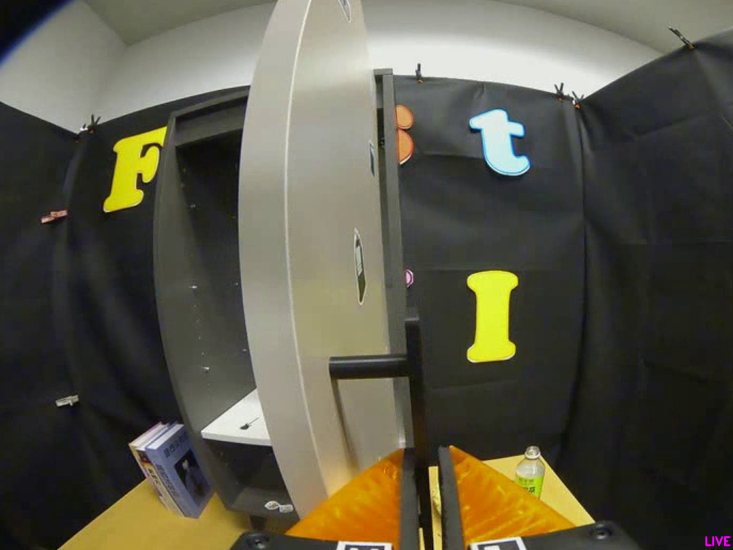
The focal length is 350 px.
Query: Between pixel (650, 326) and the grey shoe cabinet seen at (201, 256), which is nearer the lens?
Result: grey shoe cabinet seen at (201, 256)
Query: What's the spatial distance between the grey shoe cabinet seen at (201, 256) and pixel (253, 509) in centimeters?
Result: 53.5
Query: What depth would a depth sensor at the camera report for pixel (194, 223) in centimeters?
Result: 56.6
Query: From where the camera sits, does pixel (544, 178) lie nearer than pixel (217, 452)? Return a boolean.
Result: False
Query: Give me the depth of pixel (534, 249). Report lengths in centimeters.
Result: 98.1
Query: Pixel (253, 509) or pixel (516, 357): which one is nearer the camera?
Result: pixel (253, 509)
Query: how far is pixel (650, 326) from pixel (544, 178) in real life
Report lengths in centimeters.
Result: 62.0
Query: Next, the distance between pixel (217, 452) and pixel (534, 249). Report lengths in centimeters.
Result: 101.8
